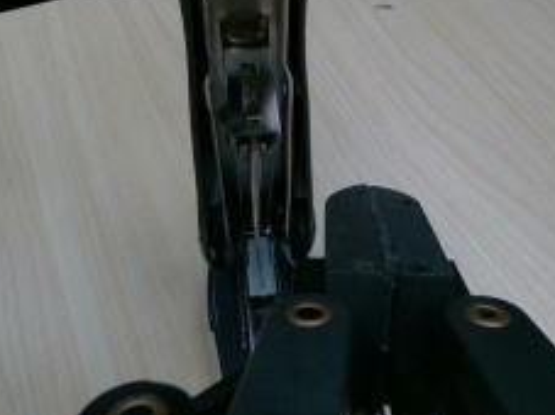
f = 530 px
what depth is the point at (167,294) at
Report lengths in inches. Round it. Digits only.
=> 11
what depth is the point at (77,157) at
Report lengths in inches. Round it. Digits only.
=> 13
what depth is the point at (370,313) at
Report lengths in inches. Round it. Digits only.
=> 3
